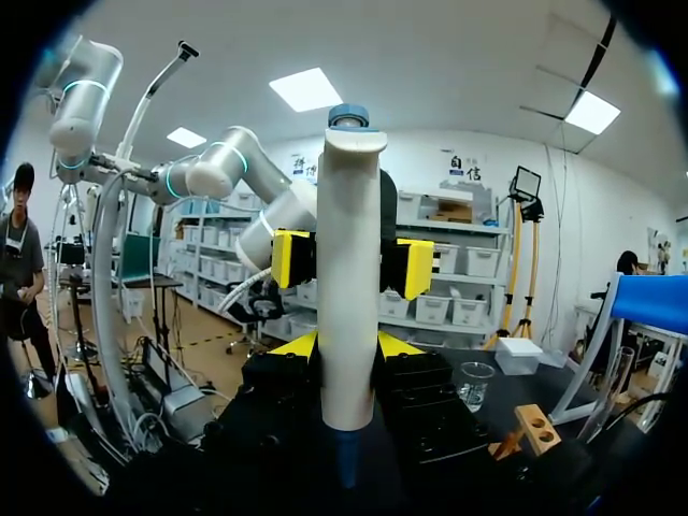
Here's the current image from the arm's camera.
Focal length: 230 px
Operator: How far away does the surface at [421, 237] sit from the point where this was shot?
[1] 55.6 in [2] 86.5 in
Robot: 2
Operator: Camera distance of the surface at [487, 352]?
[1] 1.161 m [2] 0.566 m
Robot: 2
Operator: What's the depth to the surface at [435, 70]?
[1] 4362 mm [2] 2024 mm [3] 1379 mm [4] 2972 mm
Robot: 3
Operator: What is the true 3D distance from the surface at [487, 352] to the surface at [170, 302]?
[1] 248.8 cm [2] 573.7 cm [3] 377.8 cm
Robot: 3
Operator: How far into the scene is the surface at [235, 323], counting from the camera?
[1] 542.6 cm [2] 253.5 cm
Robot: 2
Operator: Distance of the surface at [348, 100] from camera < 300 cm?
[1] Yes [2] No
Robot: 1
